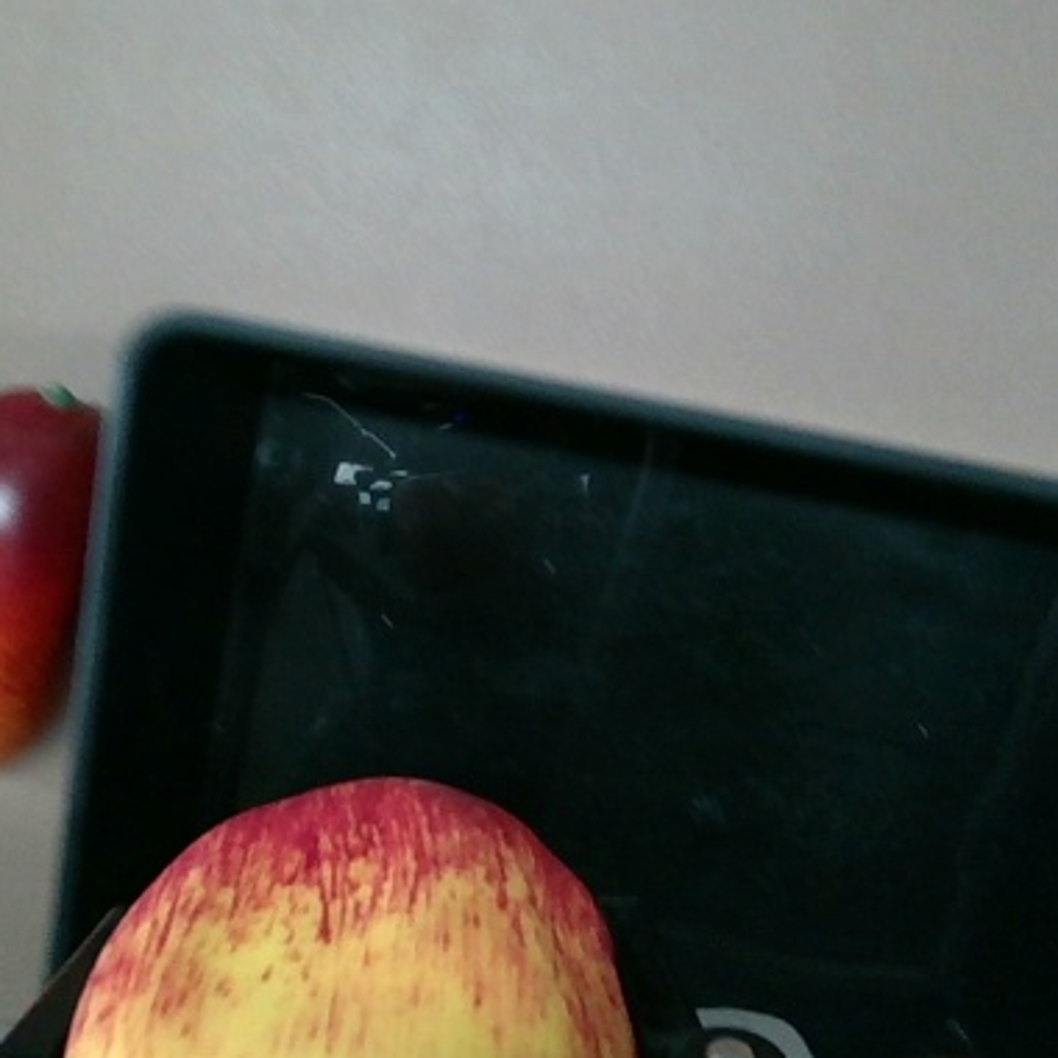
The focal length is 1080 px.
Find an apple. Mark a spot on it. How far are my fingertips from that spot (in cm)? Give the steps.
Where the fingertips would meet: at (381, 949), depth ~ 16.4 cm
Apple: at (341, 989), depth ~ 10.2 cm
Ahead = object depth - fingertip depth = 10.2 - 16.4 = -6.2 cm
Right of the fingertips ~ 0.0 cm
Down from the fingertips ~ -2.0 cm
Total distance = sqrt(ahead**2 + right**2 + down**2) = sqrt((-6.2)**2 + 0.0**2 + (-2.0)**2) = 6.5 cm
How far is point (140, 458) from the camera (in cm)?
21.7
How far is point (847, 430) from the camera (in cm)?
30.4
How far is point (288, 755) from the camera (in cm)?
32.4
